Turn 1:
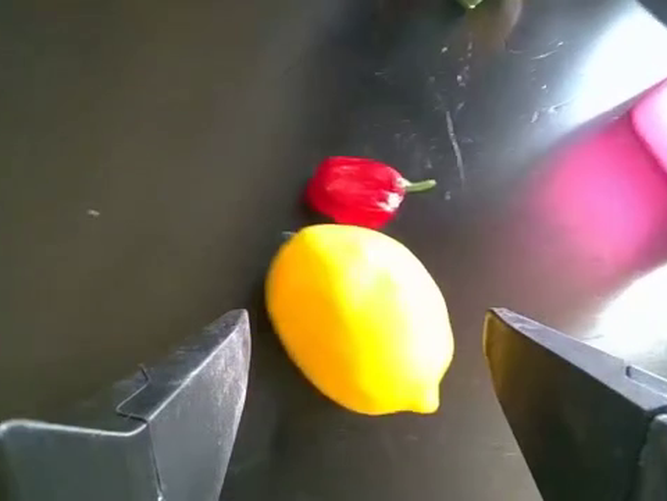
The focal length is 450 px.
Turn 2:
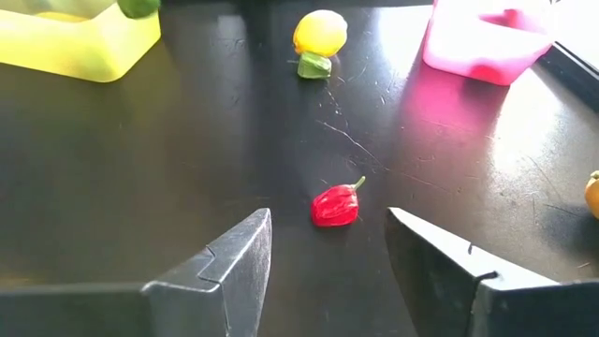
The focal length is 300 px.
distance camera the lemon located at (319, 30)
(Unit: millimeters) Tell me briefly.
328 millimetres or so.
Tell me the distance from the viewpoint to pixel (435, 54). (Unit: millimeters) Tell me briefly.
Close to 358 millimetres.
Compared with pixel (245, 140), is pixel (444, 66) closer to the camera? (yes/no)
No
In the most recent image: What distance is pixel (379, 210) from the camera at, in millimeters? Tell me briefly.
Roughly 244 millimetres from the viewpoint.
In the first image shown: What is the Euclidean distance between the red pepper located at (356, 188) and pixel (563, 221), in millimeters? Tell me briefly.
I'd say 141 millimetres.
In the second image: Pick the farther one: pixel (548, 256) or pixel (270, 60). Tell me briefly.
I think pixel (270, 60).
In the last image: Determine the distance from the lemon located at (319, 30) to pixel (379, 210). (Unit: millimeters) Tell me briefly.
About 206 millimetres, straight-line.
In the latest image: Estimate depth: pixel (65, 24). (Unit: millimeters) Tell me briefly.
Maybe 260 millimetres.
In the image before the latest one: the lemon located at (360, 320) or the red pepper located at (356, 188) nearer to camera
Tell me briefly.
The lemon is closer.
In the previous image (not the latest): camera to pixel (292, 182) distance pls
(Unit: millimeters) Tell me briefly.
Estimated at 187 millimetres.
